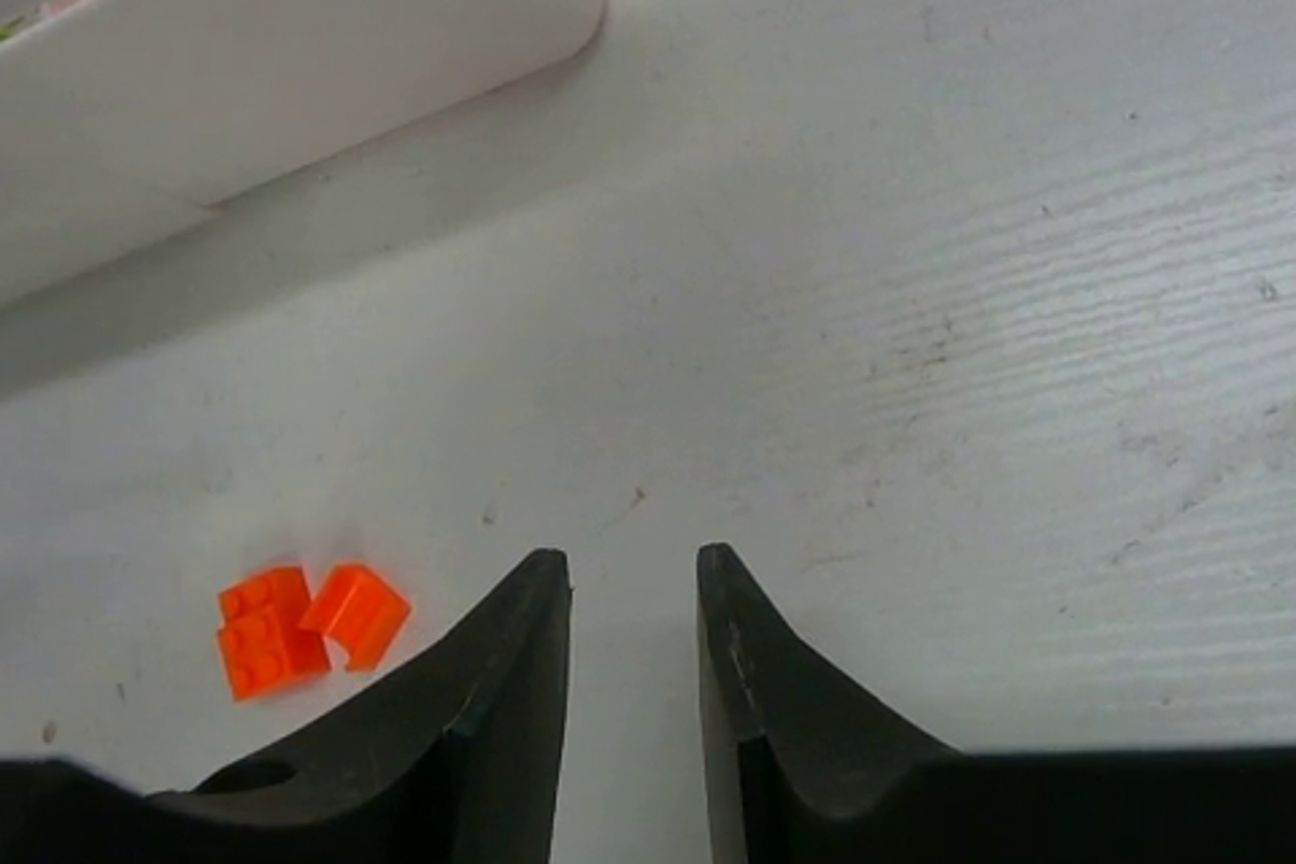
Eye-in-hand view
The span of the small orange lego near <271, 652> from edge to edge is 1.7 cm.
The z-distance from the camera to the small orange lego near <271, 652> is 22.0 cm.
